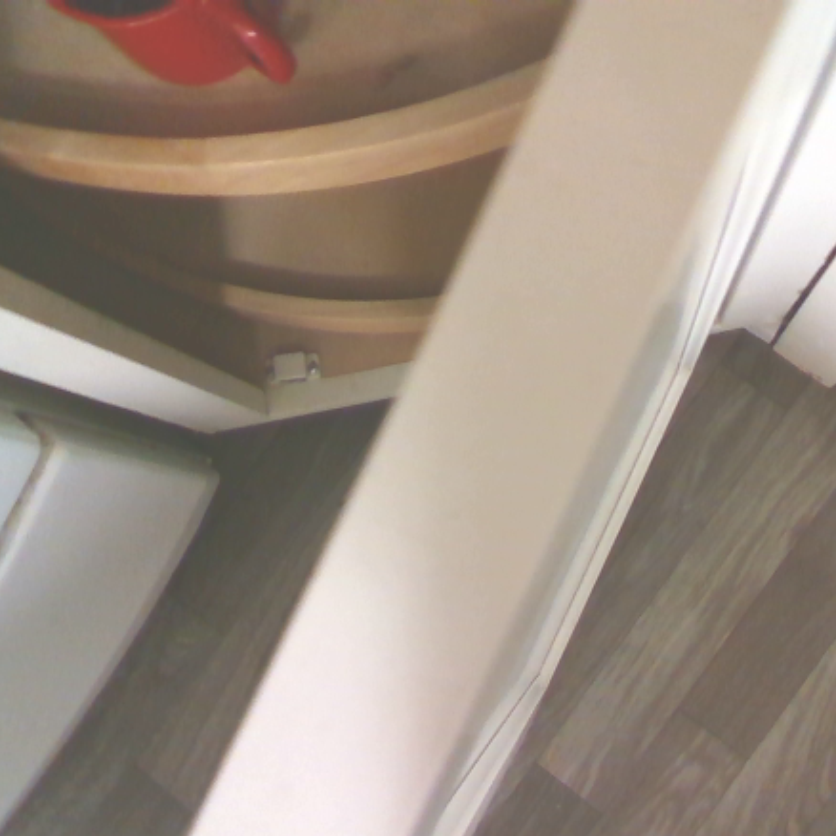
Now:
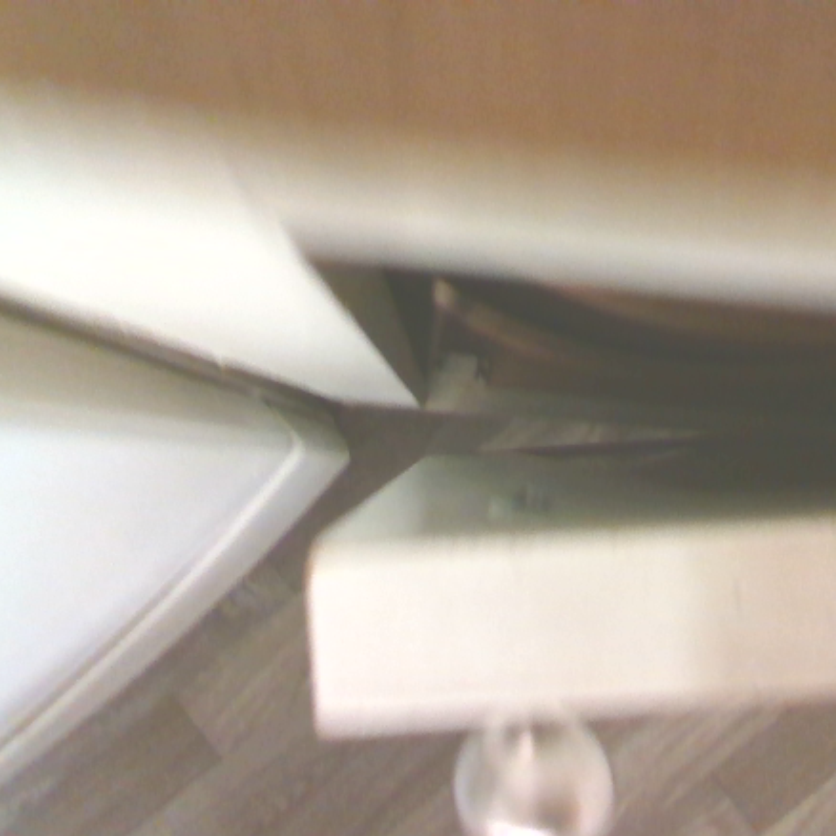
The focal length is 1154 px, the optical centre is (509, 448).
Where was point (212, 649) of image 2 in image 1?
[160, 708]
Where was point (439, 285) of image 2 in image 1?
[230, 284]
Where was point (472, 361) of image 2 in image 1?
[298, 358]
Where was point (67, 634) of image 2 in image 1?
out of view
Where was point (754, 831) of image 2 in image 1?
[741, 756]
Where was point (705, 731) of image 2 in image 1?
[659, 665]
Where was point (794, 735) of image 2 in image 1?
[753, 646]
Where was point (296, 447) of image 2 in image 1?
[51, 441]
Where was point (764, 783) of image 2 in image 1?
[736, 704]
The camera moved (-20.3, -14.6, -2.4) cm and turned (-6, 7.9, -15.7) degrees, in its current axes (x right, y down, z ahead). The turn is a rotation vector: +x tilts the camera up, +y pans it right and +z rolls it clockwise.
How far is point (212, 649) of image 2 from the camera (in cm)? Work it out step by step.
Same point in image 1: (160, 708)
Lens distortion: small
Corrected for the turn = (160, 708) rotated by (6, -7.9, 15.7) degrees = (-59, 466)
Shift in x = -59 − 212 = -271 px
Pixels from centre = -59 − 509 = -568 px
Depth = (focal length × move right − pixels from centre × move ahead) / shift = (1154 × (-20.3) − (-568) × (-2.4)) / (-271) = (-23426.2 − 1363.2) / (-271) = -24789.4 / (-271) = 91.5 cm
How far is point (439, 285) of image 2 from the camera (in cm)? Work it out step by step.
Same point in image 1: (230, 284)
Lens distortion: small
Corrected for the turn = (230, 284) rotated by (6, -7.9, 15.7) degrees = (124, 53)
Shift in x = 124 − 439 = -315 px
Pixels from centre = 124 − 509 = -385 px
Depth = (focal length × move right − pixels from centre × move ahead) / shift = (1154 × (-20.3) − (-385) × (-2.4)) / (-315) = (-23426.2 − 924) / (-315) = -24350.2 / (-315) = 77.3 cm
